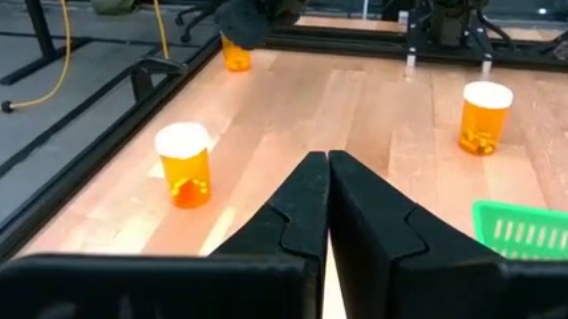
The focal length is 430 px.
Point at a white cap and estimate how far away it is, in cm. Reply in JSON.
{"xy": [183, 137], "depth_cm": 37.9}
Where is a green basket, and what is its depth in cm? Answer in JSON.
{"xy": [528, 233], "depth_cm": 29.7}
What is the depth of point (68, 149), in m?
2.01
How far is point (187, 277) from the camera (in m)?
0.04
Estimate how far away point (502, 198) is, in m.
0.39
